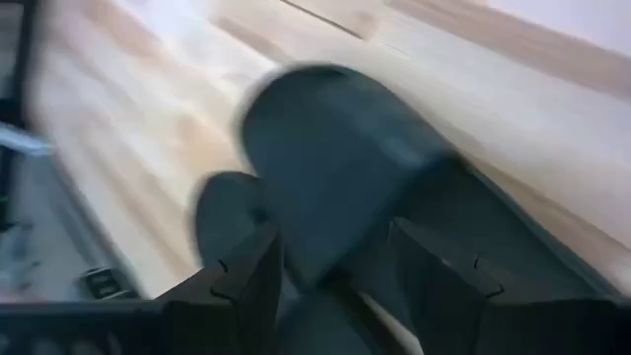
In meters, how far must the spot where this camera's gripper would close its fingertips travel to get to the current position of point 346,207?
0.059

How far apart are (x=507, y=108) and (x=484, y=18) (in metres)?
0.052

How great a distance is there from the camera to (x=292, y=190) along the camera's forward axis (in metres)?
0.189

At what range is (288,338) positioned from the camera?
25.7cm

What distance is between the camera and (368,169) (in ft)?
0.532

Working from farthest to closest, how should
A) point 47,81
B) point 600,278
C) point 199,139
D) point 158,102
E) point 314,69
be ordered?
1. point 47,81
2. point 158,102
3. point 199,139
4. point 314,69
5. point 600,278

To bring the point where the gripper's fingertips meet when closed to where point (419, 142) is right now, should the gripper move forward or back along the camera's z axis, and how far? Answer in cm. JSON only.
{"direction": "forward", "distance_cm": 4.5}

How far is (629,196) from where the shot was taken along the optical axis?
14.6 cm

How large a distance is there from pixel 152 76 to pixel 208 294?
36.5 cm

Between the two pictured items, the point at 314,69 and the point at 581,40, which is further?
the point at 314,69

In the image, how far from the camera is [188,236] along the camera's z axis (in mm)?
334

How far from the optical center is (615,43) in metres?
0.147

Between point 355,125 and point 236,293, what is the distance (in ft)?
0.406

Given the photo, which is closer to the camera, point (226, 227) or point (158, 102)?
point (226, 227)

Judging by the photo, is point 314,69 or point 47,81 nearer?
point 314,69

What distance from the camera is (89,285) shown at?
0.378 m

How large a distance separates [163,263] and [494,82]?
0.363 metres

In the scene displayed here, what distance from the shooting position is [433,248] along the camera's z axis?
0.079 metres

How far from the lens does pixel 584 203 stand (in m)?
0.155

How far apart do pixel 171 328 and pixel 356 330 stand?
21.4 centimetres

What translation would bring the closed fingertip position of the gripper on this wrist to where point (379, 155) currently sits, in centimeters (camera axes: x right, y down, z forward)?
(2.2, -2.8, 5.1)

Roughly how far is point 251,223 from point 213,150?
0.317 feet

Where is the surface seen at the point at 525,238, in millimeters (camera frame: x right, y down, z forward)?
(107, 32, 161)

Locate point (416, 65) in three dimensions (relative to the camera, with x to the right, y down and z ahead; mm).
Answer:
(63, -68, 197)

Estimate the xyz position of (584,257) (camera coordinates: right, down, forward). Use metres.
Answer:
(0.133, 0.041, 0.156)

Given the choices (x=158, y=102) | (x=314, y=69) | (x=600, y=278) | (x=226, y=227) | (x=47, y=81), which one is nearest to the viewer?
(x=600, y=278)

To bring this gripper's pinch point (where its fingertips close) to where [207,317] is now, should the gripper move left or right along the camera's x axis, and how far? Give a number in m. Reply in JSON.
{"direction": "left", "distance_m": 0.027}
